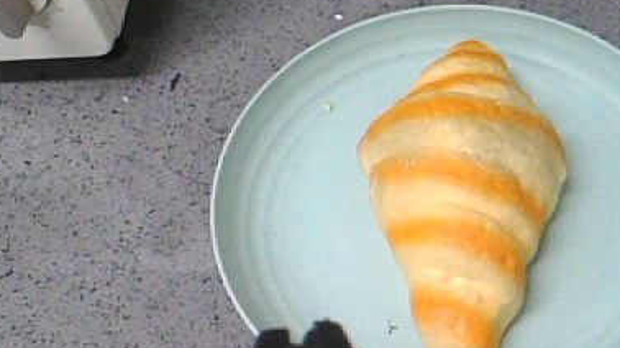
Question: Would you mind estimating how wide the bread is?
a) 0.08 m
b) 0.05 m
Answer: a

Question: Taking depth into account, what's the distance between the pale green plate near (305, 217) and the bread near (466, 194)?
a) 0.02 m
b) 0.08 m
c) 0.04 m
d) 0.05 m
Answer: b

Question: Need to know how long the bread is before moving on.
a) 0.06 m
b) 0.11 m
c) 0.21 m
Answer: b

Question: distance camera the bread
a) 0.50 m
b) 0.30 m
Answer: b

